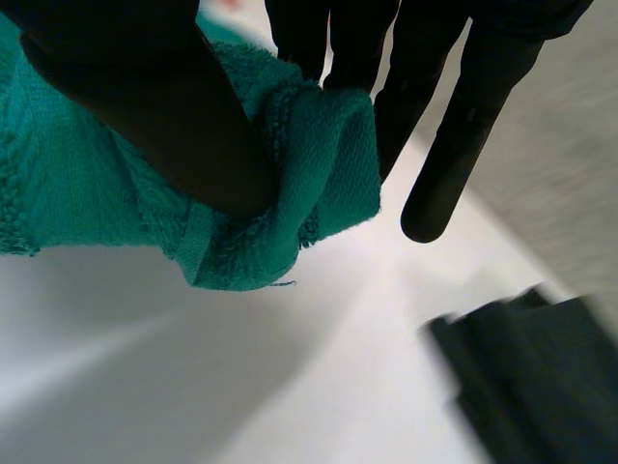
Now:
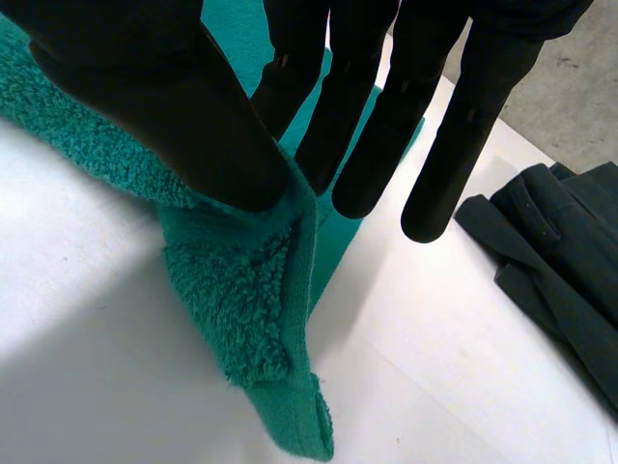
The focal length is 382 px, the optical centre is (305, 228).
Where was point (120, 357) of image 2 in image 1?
[91, 441]
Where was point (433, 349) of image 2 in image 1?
out of view
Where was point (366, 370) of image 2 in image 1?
out of view
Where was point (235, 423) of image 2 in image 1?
out of view
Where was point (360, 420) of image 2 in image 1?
out of view
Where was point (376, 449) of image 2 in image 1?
out of view
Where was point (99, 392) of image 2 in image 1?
out of view
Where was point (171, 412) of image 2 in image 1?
out of view
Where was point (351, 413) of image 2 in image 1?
out of view
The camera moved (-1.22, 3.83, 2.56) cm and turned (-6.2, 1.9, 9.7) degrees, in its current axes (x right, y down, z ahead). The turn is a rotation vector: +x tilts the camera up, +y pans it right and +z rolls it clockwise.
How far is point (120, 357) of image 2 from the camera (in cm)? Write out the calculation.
In image 1: (91, 441)
Lens distortion: small
With the camera's turn undone = (91, 441) rotated by (6.2, -1.9, -9.7) degrees = (121, 425)
Shift in y = 425 - 357 = 68 px
Pixels from centre = 425 - 228 = 197 px
Depth = (focal length × move down - pixels from centre × move ahead) / shift = (382 × 3.83 - 197 × 2.56) / 68 = (1463.06 - 504.32) / 68 = 958.74 / 68 = 14.1 cm
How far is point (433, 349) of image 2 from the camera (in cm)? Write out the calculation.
In image 1: out of view, so can't triangulate
Depth ≈ 19.9 cm
